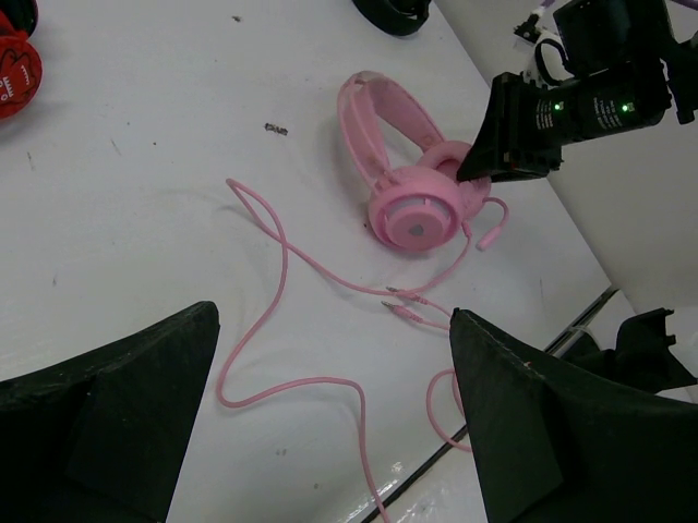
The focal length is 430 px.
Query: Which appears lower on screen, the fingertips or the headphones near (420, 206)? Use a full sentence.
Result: The fingertips are lower in the 2D image.
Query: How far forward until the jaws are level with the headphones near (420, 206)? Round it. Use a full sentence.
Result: In the pointing direction, the distance still to close between the jaws and the headphones near (420, 206) is 25 centimeters.
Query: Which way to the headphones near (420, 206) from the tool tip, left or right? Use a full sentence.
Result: Horizontally, the headphones near (420, 206) is offset from the gripper to the right.
